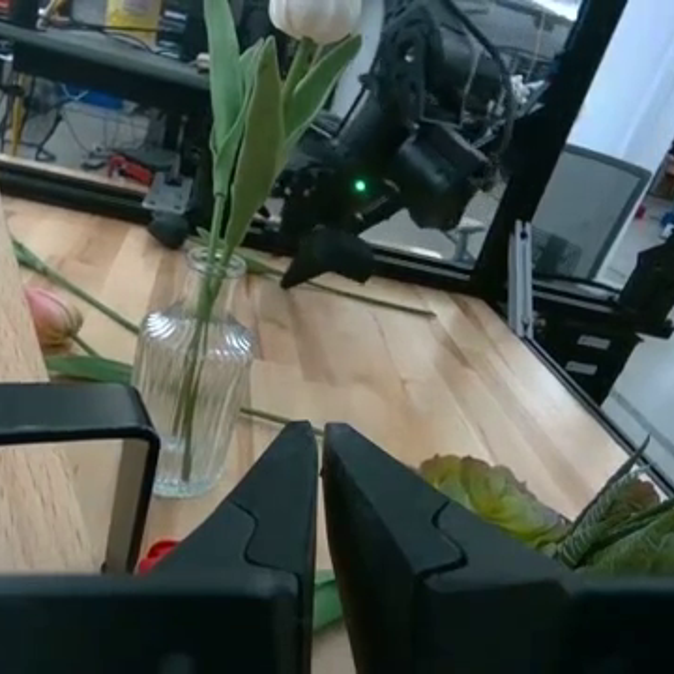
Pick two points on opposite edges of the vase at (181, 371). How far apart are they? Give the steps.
Actual size ≈ 6.4 cm
Endpoints: (136, 365), (247, 382)
Apparent size = √((247 - 136)² + (382 - 365)²) = 112 px
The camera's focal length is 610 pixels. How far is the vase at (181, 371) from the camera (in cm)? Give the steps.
Distance from the camera = focal length × actual size / apparent size = 610 × 6.4 / 112 = 34.9 cm
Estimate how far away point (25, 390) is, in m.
0.080
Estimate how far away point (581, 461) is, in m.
0.518
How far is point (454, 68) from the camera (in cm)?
49.7
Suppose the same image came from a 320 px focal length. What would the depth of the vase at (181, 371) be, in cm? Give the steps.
Distance from the camera = focal length × actual size / apparent size = 320 × 6.4 / 112 = 18.3 cm
